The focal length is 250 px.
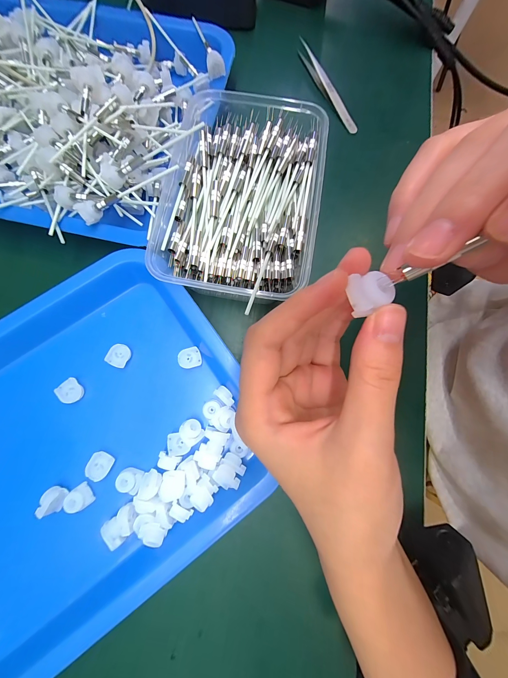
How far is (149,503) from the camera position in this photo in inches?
7.32

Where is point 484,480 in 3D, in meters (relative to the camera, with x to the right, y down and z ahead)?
(0.250, 0.153, 0.278)

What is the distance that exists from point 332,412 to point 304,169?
0.184 m

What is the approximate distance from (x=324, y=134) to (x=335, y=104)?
5.01 inches

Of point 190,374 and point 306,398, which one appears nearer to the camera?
point 306,398

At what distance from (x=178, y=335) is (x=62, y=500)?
0.484ft

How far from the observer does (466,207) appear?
6.9 cm

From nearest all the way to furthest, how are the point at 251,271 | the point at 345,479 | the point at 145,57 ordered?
the point at 345,479 < the point at 251,271 < the point at 145,57

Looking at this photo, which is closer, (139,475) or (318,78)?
(139,475)

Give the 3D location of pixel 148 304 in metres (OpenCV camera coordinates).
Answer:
(-0.096, -0.031, 0.223)

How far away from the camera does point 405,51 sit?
283 millimetres

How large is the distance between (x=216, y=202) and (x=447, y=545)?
0.944 feet

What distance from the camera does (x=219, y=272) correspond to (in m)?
0.194

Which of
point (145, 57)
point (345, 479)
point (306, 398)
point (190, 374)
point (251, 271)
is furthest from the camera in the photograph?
point (145, 57)

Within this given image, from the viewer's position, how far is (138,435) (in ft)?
0.678

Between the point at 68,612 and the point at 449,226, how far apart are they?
12.18 inches

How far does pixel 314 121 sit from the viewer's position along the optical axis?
0.193m

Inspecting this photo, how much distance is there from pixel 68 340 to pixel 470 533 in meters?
0.450

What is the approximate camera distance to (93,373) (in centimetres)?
21.8

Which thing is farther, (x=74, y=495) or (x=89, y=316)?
(x=89, y=316)

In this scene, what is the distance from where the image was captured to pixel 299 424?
110mm

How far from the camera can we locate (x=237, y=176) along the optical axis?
0.650 ft

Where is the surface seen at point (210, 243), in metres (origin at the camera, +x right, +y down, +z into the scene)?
(-0.034, -0.074, 0.190)
